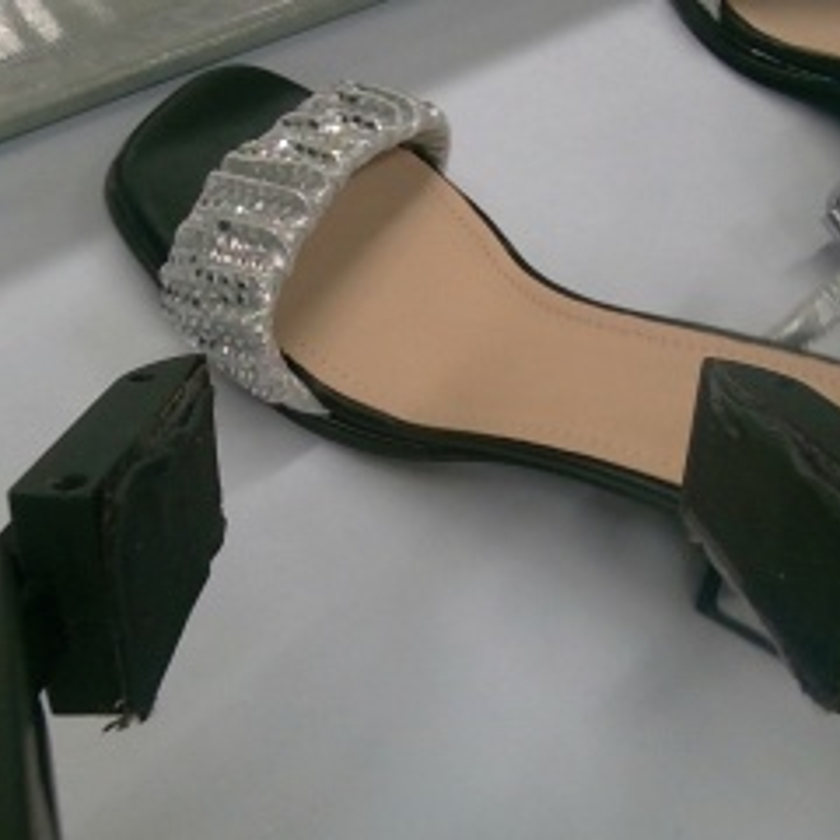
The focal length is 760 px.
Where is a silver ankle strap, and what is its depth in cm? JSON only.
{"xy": [274, 183], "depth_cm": 17.2}
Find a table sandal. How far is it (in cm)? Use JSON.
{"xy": [351, 292], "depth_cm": 19.0}
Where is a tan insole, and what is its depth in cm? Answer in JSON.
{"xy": [425, 323], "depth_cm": 18.9}
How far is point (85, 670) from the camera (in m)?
0.077
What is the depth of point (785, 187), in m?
0.267
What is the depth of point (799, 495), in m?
0.083
